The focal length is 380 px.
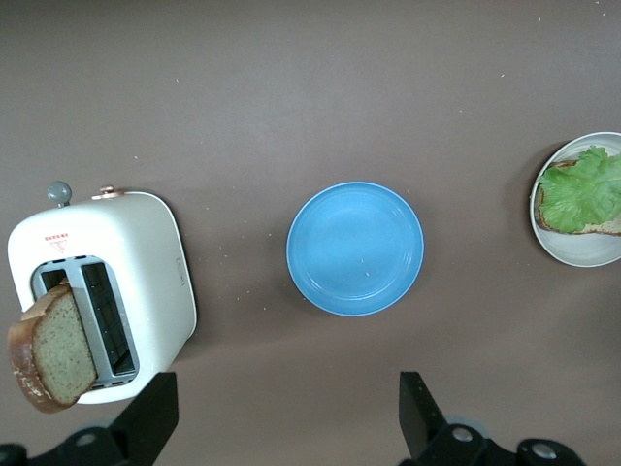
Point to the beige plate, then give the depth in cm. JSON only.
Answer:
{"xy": [581, 254], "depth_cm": 56.8}

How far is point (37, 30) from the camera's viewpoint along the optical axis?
0.486 meters

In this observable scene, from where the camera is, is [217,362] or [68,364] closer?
[68,364]

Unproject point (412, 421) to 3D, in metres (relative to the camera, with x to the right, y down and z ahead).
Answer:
(0.034, 0.063, 0.128)

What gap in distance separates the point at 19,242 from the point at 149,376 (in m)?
0.192

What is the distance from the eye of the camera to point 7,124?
19.88 inches

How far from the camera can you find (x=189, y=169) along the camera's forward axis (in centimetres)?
52.9

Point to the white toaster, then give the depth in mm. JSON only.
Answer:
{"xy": [150, 273], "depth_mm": 421}

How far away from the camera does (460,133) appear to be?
539 millimetres

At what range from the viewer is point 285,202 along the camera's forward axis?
0.545m

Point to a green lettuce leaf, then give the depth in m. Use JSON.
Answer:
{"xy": [584, 187], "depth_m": 0.528}

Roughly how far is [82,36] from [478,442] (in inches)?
24.10

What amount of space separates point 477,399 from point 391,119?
0.474m

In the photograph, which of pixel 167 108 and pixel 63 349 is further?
pixel 167 108

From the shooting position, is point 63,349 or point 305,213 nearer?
point 63,349

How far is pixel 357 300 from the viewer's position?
0.566m

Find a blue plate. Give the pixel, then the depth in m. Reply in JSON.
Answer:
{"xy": [356, 249], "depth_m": 0.556}

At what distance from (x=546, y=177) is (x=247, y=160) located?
42.4 cm

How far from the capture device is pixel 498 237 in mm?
571

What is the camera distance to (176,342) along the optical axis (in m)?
0.469

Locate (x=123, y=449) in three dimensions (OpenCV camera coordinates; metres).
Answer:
(-0.055, 0.062, 0.108)
